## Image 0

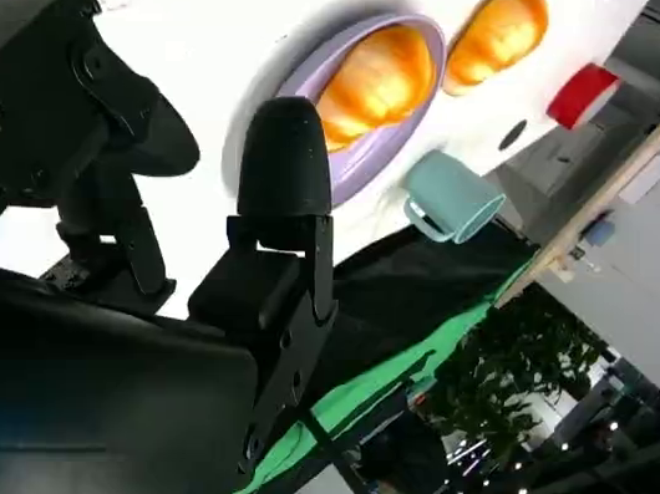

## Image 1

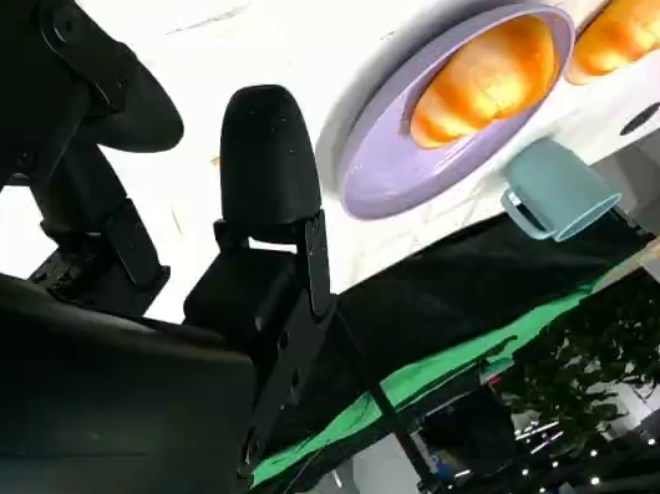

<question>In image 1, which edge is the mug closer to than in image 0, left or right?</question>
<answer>right</answer>
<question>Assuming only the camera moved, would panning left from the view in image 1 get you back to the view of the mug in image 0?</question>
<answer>no</answer>
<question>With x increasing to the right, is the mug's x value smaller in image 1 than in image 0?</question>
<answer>no</answer>
